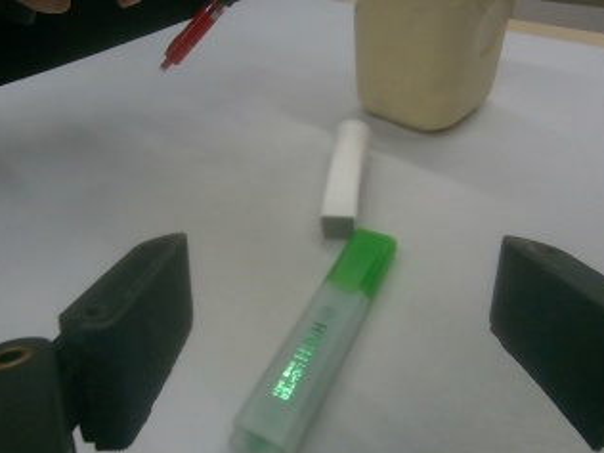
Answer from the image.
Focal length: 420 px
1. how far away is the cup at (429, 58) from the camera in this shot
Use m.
That's 0.260 m.
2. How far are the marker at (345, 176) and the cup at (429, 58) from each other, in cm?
I get 9.7 cm.
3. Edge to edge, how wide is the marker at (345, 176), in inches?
I'd estimate 0.7 in.
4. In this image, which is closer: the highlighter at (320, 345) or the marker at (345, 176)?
The highlighter, by the look of it.
